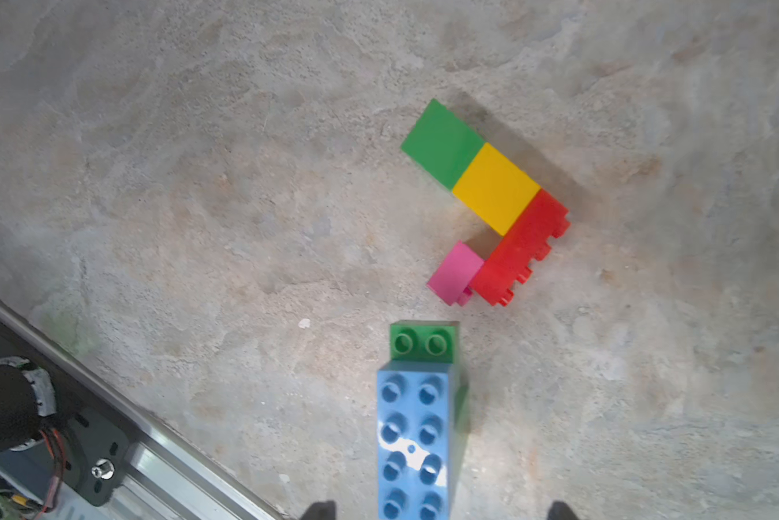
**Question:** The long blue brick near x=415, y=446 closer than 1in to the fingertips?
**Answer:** no

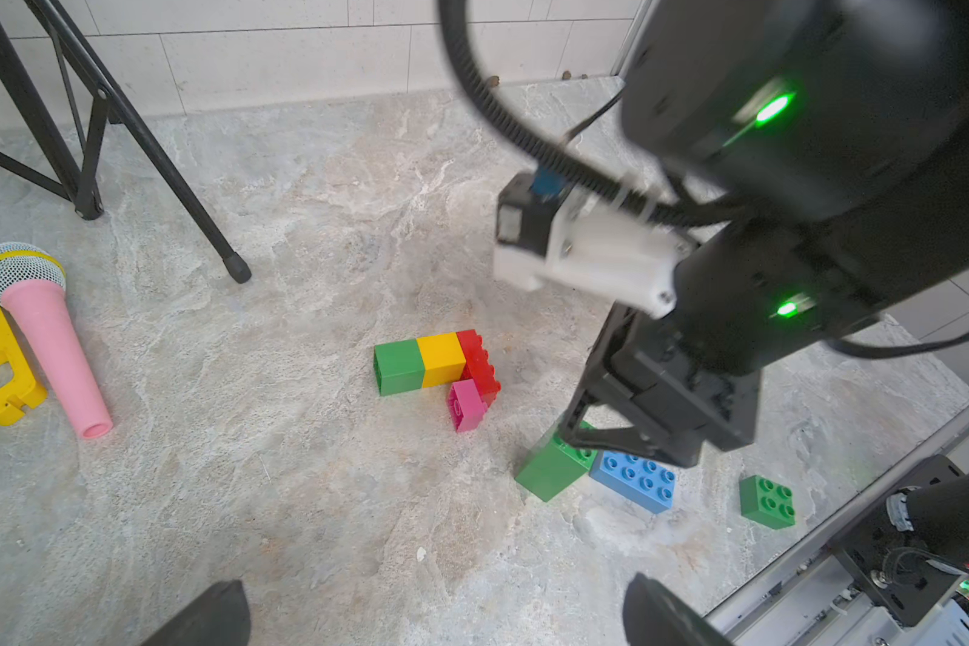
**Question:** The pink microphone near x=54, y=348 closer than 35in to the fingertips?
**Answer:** yes

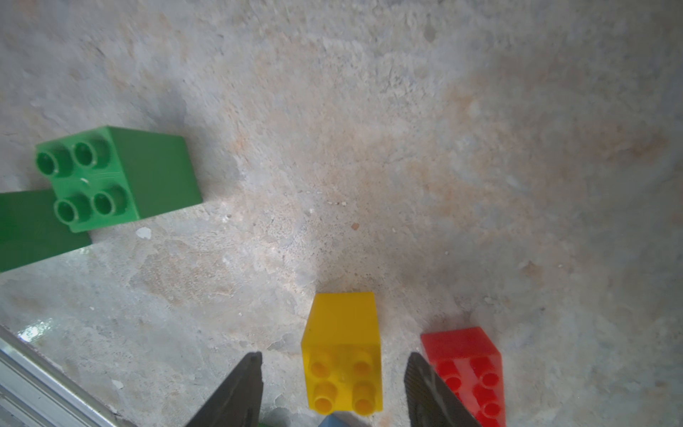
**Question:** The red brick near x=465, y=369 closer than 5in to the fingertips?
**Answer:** yes

